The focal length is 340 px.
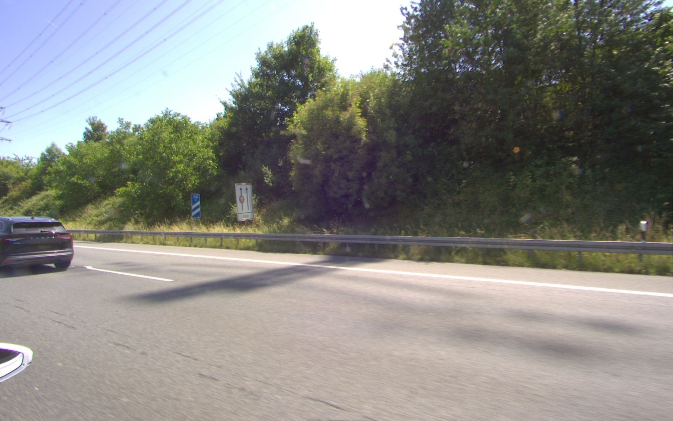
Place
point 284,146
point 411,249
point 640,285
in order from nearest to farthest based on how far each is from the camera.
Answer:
point 640,285
point 411,249
point 284,146

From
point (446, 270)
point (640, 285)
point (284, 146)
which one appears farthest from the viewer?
point (284, 146)

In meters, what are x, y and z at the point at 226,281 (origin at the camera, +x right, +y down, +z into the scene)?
(-2.67, 1.49, 8.34)

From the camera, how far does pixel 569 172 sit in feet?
50.6

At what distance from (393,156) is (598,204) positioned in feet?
28.8

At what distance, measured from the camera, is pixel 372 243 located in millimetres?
13681

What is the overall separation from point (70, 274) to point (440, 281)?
1004cm

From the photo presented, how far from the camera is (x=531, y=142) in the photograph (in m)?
17.2

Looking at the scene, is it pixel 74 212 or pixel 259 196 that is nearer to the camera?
pixel 259 196

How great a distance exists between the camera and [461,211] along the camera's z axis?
1655 centimetres

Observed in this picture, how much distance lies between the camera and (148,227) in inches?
1091

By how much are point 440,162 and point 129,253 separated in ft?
52.3

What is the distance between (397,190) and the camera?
17.4 metres

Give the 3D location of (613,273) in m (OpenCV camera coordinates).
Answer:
(7.56, 1.48, 9.42)

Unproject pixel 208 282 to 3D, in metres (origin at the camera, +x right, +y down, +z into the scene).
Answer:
(-3.11, 1.51, 8.30)

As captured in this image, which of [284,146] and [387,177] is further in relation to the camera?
[284,146]

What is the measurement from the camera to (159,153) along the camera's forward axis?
87.5ft

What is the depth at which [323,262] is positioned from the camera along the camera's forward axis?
1188 centimetres

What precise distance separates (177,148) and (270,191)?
10.0 metres

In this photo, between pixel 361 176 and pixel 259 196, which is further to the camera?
pixel 259 196

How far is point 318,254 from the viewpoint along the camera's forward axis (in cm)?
1461

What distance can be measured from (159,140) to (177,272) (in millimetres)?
22910

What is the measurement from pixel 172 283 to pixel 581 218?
14485 mm
